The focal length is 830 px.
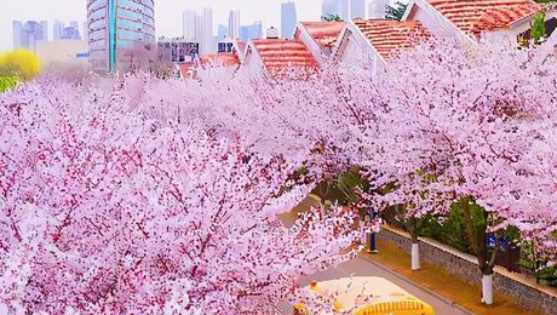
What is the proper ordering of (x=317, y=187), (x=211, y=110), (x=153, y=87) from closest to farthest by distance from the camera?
(x=317, y=187) → (x=211, y=110) → (x=153, y=87)

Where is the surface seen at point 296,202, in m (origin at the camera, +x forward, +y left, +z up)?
(15.57, -0.33, -0.85)

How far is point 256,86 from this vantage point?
4627cm

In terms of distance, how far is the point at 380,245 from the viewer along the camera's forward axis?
32147mm

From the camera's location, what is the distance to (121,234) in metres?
12.1

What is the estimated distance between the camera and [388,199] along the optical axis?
2456 centimetres

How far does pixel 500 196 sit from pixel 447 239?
9106 millimetres

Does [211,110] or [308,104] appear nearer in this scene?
[308,104]

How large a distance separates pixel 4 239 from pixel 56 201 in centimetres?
120

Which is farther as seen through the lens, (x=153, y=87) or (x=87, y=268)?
(x=153, y=87)

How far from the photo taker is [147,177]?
42.2 ft

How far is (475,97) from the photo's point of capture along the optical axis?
2344 centimetres

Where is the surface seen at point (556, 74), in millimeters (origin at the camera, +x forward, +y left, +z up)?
(24208, -8139, 2429)

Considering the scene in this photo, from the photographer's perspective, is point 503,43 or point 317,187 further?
point 317,187

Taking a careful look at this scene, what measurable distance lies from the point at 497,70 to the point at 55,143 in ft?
40.9

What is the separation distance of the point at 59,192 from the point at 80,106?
29.6 m

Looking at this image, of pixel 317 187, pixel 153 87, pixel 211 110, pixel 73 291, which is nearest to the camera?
pixel 73 291

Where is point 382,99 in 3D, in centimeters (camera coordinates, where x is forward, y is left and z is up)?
(2985, -373, 207)

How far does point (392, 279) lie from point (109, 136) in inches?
402

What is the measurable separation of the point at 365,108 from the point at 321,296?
19541 mm

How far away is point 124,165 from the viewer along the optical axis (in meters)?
14.5

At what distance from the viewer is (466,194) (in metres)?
21.5

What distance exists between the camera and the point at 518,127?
21.5 meters
